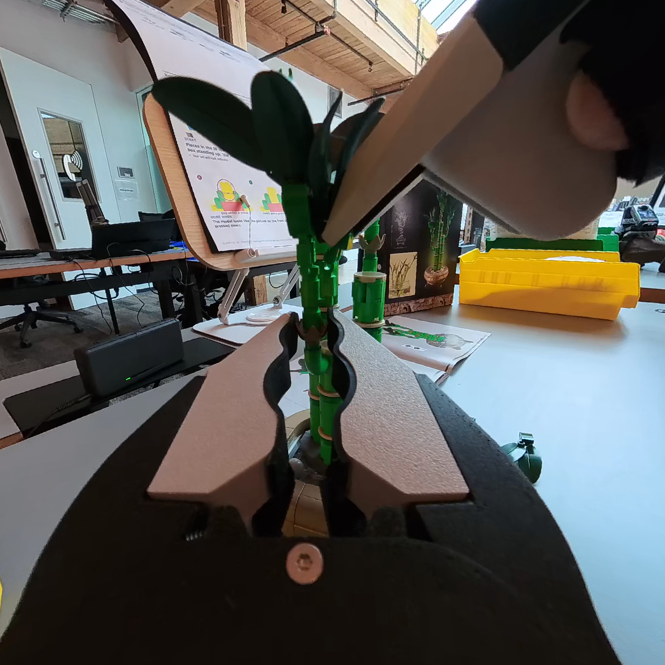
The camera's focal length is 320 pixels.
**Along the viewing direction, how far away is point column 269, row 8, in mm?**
4171 mm

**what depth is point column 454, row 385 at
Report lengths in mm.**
375 mm

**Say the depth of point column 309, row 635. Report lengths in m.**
0.042 m

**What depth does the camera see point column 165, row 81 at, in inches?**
3.1 in

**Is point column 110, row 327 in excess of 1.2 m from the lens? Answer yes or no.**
Yes

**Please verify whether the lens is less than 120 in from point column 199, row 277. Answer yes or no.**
Yes

